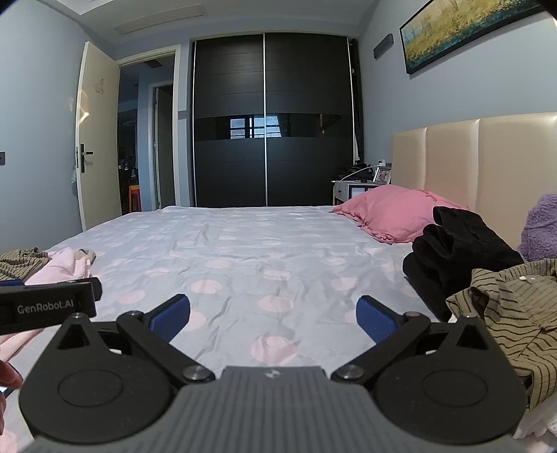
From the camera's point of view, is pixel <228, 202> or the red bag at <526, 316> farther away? I'd need a view that shows the red bag, and this one doesn't.
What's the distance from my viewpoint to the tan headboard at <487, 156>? I'd estimate 76cm.
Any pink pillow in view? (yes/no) Yes
